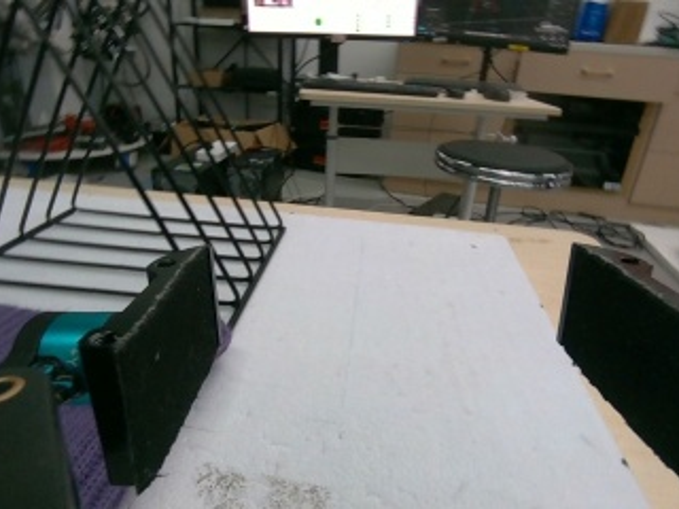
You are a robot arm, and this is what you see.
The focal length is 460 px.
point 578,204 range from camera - 238.9 cm
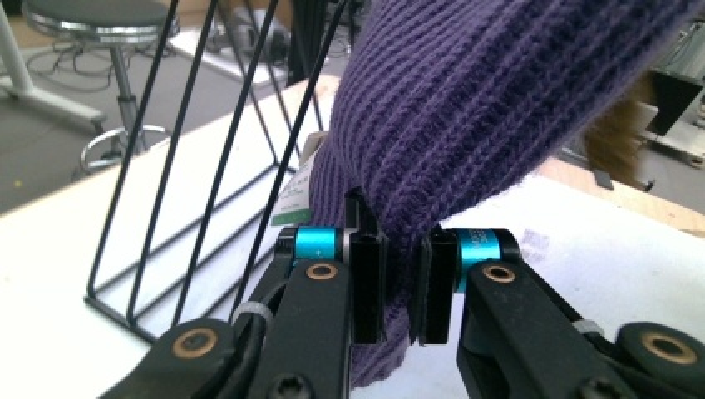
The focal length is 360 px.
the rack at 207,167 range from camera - 33.5 cm
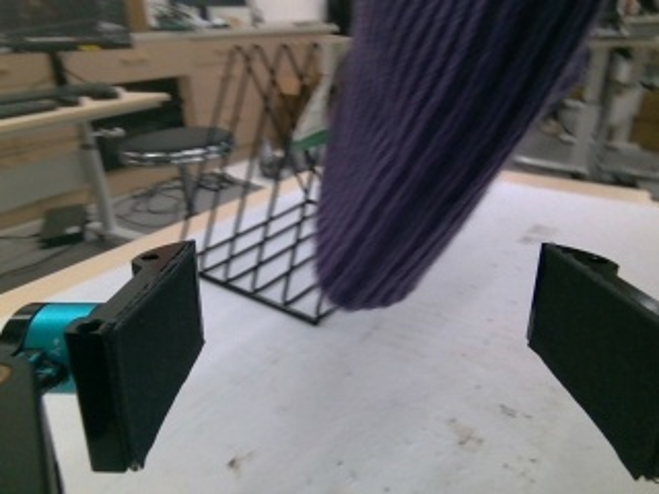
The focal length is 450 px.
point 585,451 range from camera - 21.7 cm
